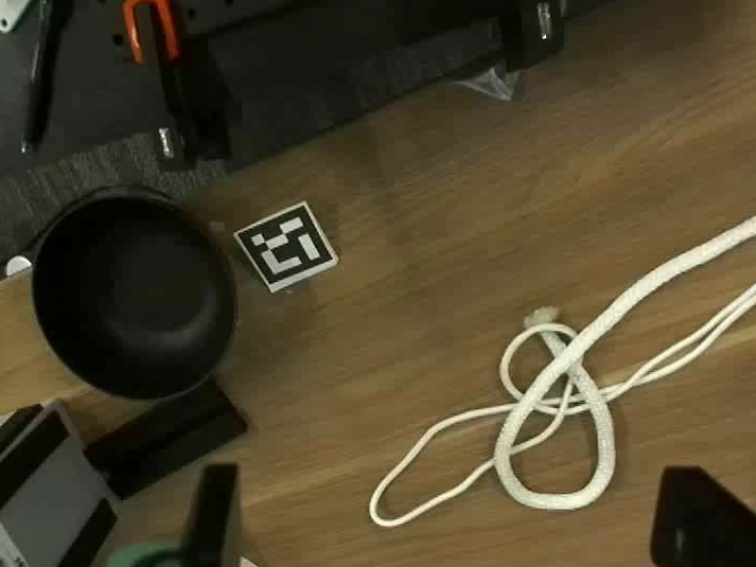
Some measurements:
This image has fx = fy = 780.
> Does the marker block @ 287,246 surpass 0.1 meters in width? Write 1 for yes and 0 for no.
0
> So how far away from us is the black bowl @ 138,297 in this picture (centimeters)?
About 70.0 centimeters.
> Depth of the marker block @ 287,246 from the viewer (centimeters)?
About 65.1 centimeters.
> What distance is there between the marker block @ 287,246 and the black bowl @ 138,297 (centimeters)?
About 14.9 centimeters.
